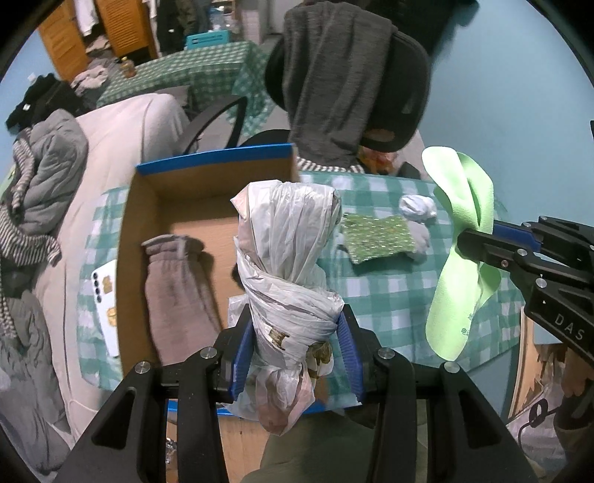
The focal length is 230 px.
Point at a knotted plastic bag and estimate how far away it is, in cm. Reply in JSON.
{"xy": [287, 222], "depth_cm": 8.5}
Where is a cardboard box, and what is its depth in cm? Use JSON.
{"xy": [182, 195], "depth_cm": 33.3}
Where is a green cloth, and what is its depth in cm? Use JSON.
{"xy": [467, 284], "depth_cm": 11.7}
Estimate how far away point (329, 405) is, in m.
0.281
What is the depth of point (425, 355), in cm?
31.0
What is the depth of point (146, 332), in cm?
24.7
